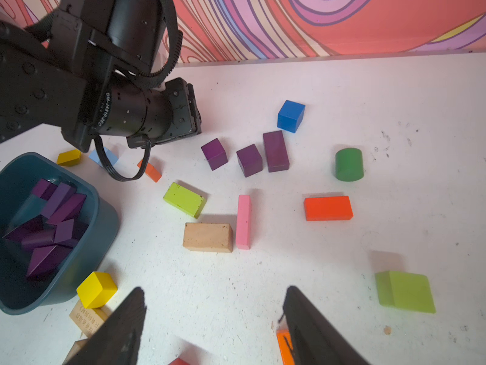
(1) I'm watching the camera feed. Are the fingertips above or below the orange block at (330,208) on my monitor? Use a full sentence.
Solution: In the picture, the fingertips are below the orange block at (330,208).
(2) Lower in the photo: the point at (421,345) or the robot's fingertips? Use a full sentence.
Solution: The point at (421,345) is lower in the photo.
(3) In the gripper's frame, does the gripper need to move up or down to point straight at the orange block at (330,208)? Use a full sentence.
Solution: For pointing at the orange block at (330,208), the required vertical shift in the gripper frame is down.
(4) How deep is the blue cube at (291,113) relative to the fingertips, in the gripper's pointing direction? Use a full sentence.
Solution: The axial distance from the jaws to the blue cube at (291,113) is 26.0 cm.
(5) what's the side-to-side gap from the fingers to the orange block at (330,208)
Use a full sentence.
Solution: The TCP must translate sideways to align with the orange block at (330,208), by 14.4 cm right.
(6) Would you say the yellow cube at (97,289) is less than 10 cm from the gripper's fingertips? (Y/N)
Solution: N.
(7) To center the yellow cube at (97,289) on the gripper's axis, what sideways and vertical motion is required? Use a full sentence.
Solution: The in-plane displacement from the gripper axis to the yellow cube at (97,289) amounts to 15.2 cm left and 14.6 cm down.
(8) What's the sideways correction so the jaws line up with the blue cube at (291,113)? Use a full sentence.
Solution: Compared with the fingertips, the blue cube at (291,113) sits off to the side by 11.6 cm right.
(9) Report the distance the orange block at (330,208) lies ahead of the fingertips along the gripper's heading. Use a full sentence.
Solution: The orange block at (330,208) lies ahead of the gripper tips, along the gripper axis, by 15.4 cm.
